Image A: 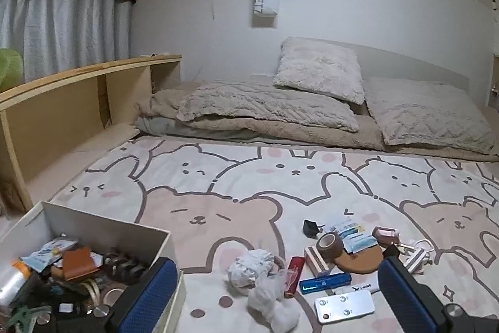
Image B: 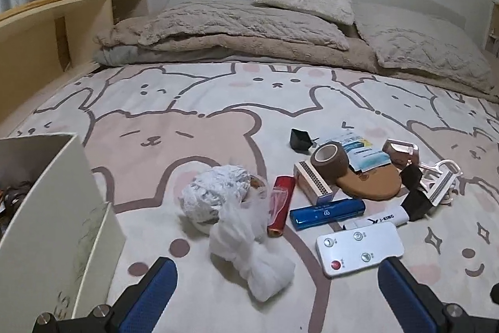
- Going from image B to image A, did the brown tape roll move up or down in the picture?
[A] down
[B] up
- [A]
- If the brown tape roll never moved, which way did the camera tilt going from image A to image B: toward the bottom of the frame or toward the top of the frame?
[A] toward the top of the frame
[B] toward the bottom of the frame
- [B]
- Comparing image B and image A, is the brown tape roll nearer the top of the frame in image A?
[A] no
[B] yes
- [A]
